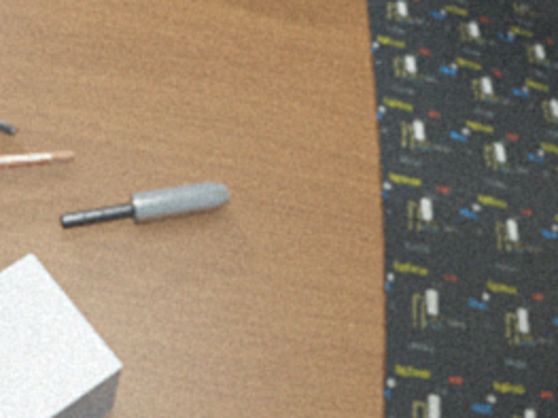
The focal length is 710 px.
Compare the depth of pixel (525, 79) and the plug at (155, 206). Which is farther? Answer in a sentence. Of pixel (525, 79) and the plug at (155, 206), the one sitting further away is pixel (525, 79).
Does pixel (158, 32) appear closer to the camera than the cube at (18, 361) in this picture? No.
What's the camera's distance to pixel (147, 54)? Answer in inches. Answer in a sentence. From the viewpoint of this photo, pixel (147, 54) is 13.4 inches away.
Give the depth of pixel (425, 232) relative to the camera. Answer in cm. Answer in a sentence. Looking through the camera, pixel (425, 232) is about 138.8 centimetres away.
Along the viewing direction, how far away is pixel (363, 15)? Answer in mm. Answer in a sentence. Seen from the camera, pixel (363, 15) lies at a depth of 401 millimetres.
